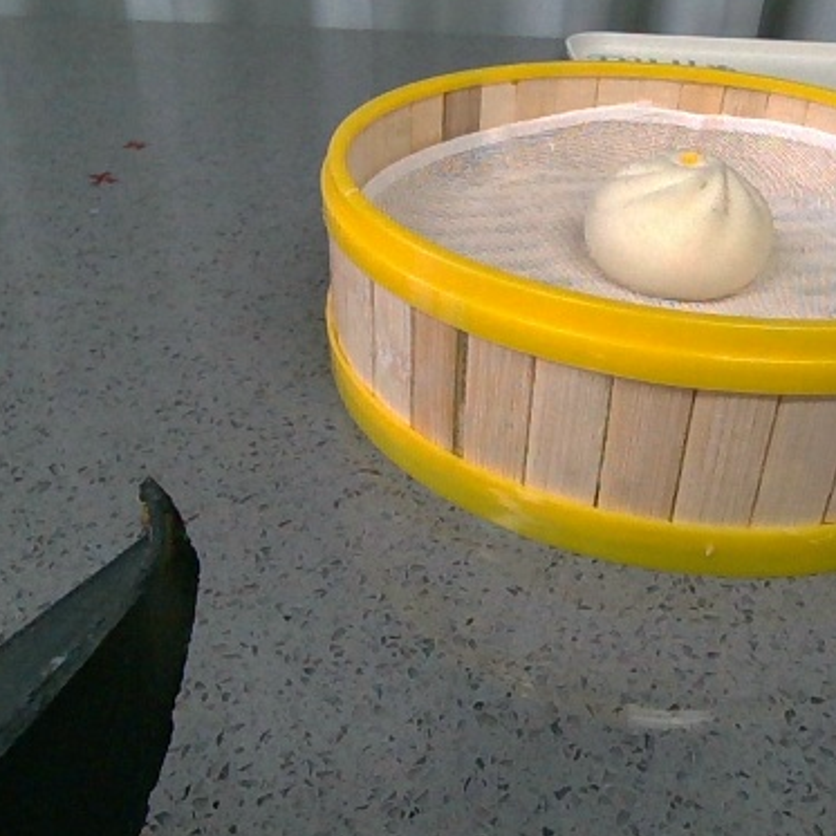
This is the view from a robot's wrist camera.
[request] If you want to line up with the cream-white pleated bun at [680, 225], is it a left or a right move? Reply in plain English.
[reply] From the hand's current position, the cream-white pleated bun at [680, 225] is to the right.
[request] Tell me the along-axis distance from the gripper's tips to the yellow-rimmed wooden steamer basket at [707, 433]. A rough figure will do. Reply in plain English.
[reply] In the pointing direction, the distance still to close between the jaws and the yellow-rimmed wooden steamer basket at [707, 433] is 8 cm.
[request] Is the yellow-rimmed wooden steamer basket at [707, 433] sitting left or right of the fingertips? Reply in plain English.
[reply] The lateral correction needed for the yellow-rimmed wooden steamer basket at [707, 433] is to the right.
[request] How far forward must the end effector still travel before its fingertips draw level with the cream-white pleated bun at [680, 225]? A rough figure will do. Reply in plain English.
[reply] Only counting the approach direction, the cream-white pleated bun at [680, 225] is forward of the fingertip plane by 16 cm.
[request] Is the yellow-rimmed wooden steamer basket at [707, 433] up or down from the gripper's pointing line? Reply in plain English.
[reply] For pointing at the yellow-rimmed wooden steamer basket at [707, 433], the required vertical shift in the tool frame is down.
